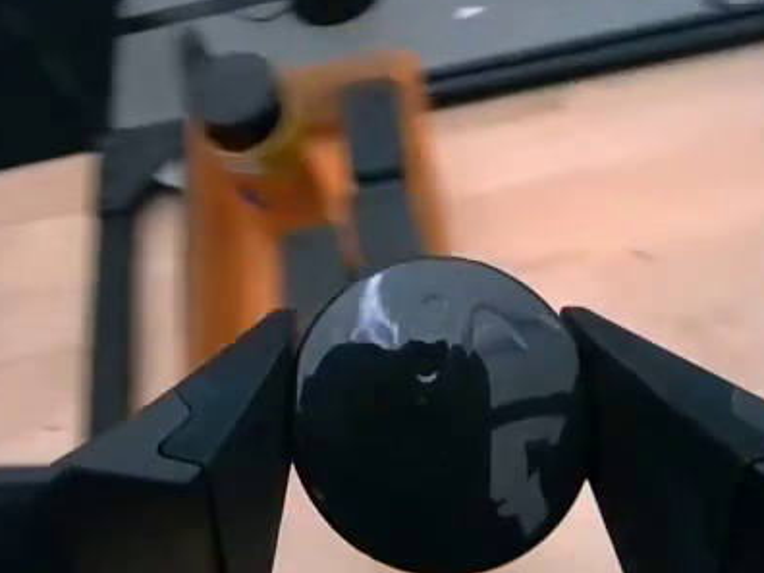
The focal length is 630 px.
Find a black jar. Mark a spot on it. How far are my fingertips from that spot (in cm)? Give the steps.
Where the fingertips would meet: pixel (421, 343), depth ≈ 11.0 cm
Black jar: pixel (436, 386), depth ≈ 8.7 cm
Forward = object depth − fingertip depth = 8.7 − 11.0 = -2.3 cm
Right of the fingertips ≈ 0.0 cm
Down from the fingertips ≈ 0.2 cm
Total distance = √(forward² + right² + down²) = √((-2.3)² + 0.0² + 0.2²) = 2.3 cm
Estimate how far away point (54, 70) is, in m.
1.292
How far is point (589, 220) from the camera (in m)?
0.354
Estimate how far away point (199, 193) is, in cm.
32.6
